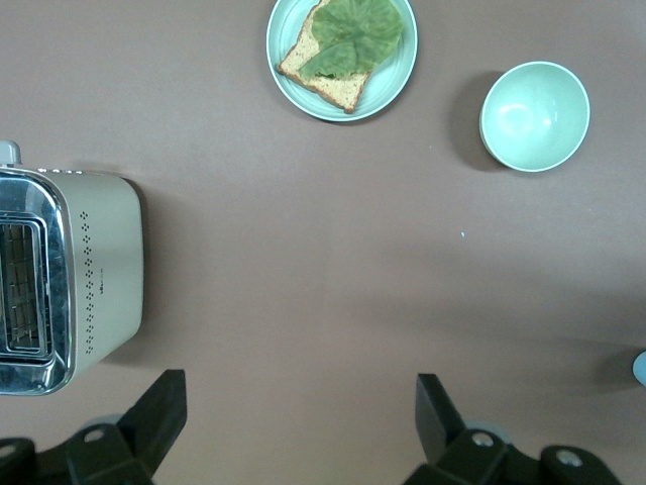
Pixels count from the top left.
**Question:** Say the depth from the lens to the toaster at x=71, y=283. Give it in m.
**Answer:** Its depth is about 0.415 metres.

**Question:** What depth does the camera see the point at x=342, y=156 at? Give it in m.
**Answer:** It's about 0.555 metres away.

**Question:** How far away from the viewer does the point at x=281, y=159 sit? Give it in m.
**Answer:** About 0.559 metres.

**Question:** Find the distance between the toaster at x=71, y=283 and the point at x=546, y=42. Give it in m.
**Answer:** That's roughly 0.662 metres.

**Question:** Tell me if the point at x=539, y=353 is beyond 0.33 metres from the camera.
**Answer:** Yes.

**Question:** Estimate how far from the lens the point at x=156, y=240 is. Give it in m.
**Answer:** Roughly 0.582 metres.

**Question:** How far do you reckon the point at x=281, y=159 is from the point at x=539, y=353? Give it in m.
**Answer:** Roughly 0.484 metres in a straight line.

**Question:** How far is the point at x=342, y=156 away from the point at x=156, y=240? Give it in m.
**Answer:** About 0.302 metres.

